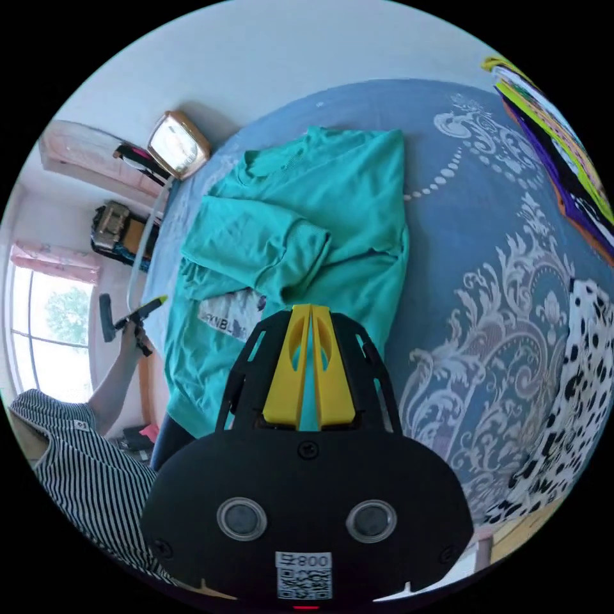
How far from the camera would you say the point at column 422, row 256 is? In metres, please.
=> 0.24 metres
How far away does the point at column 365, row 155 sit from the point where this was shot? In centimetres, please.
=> 27 centimetres
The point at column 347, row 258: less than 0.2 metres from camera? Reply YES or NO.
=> NO
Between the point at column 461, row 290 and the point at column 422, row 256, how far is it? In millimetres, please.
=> 79 millimetres
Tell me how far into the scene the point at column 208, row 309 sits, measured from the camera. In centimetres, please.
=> 47 centimetres
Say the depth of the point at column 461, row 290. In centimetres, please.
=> 20 centimetres
